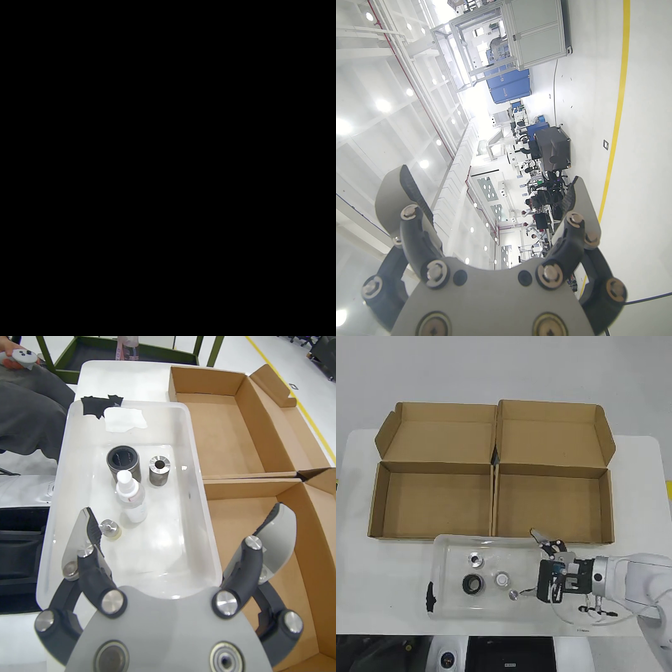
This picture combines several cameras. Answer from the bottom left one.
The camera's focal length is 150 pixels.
In the actual world, the small metal knob at (109, 528) is how far from the grey metal bushing at (159, 470)? 4.9 inches
In the actual world, the small white bottle at (132, 499) is how far from the spot at pixel (215, 499)? 7.2 inches
In the actual world, the spot at pixel (166, 561) is how far from the spot at pixel (83, 444)? 10.5 inches
In the actual world, the spot at pixel (51, 484) is how far from the spot at pixel (266, 460)? 26.3 inches
In the actual world, the spot at pixel (180, 437) is how far from the spot at pixel (62, 522)? 9.6 inches
What distance is the grey metal bushing at (159, 470) from the camera at? 10.5 inches
